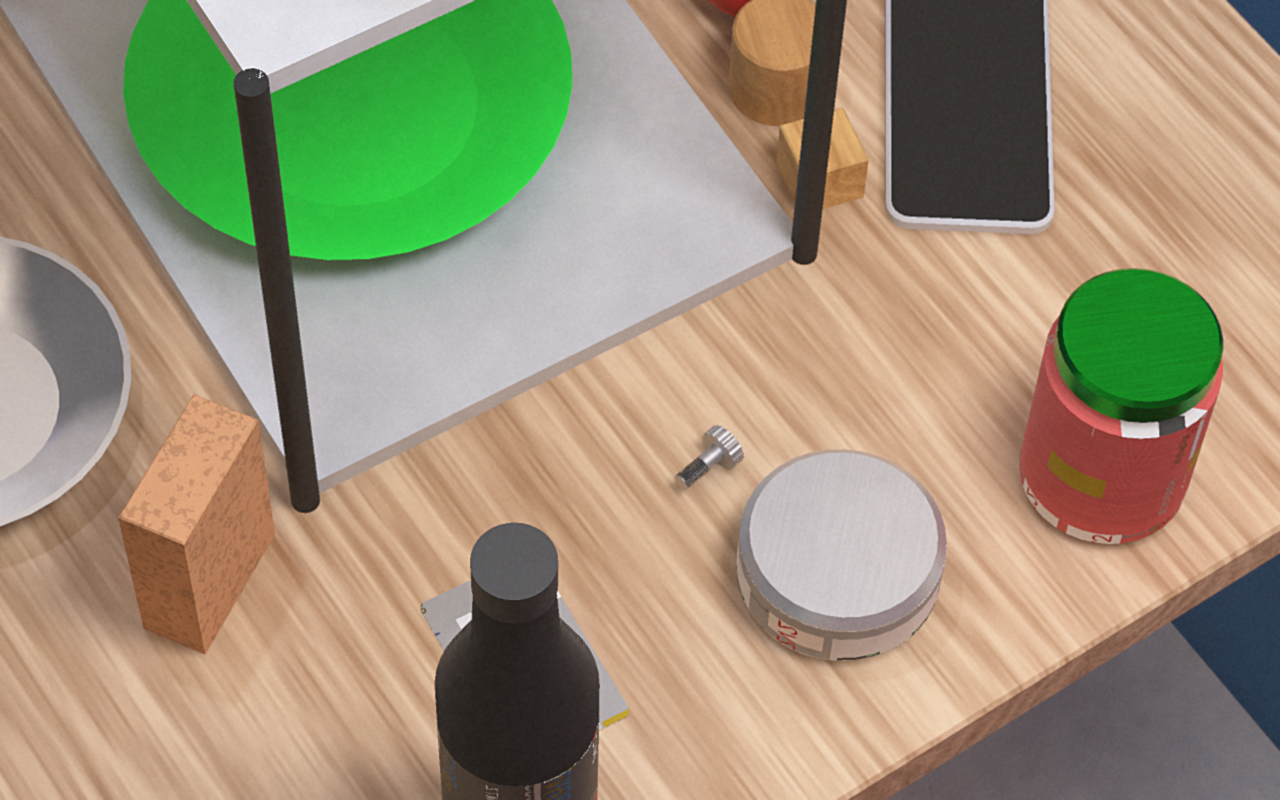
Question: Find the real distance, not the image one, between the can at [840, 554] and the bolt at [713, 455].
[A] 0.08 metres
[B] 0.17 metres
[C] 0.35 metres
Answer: [A]

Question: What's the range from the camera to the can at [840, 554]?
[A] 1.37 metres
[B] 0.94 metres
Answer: [A]

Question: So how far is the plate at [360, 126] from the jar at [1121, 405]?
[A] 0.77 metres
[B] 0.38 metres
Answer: [B]

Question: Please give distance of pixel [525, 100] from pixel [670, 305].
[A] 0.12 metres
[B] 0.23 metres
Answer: [A]

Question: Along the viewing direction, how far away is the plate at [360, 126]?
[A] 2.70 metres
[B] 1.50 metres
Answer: [B]

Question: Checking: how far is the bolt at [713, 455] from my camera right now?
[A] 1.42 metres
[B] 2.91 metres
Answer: [A]

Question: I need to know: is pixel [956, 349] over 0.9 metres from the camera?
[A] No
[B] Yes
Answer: [B]

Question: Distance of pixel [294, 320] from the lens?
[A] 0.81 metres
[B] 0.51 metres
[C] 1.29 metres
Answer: [C]

